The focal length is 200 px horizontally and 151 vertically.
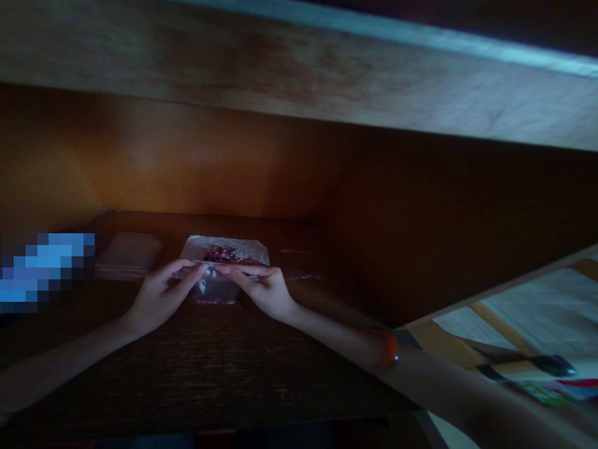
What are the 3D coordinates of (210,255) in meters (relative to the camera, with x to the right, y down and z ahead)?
(-0.170, 0.082, 0.353)

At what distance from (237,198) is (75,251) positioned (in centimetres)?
33.5

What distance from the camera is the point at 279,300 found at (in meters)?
0.256

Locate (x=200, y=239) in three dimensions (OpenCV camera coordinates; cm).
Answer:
(-21.1, 4.4, 39.2)

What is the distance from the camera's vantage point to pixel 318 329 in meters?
0.264

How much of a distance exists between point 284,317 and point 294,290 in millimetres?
92

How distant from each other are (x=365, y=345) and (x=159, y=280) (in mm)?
274

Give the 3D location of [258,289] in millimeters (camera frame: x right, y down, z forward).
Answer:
(-52, 110, 246)

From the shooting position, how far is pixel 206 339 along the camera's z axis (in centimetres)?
22.9

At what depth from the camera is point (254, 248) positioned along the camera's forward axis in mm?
414

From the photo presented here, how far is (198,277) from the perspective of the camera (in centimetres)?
22.9

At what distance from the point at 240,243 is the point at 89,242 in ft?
0.909

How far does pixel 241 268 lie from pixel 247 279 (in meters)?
0.020

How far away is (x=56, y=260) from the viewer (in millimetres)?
226

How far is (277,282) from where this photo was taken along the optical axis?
10.33 inches

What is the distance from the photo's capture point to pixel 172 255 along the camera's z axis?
329 mm

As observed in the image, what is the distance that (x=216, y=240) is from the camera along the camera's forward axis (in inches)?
15.86
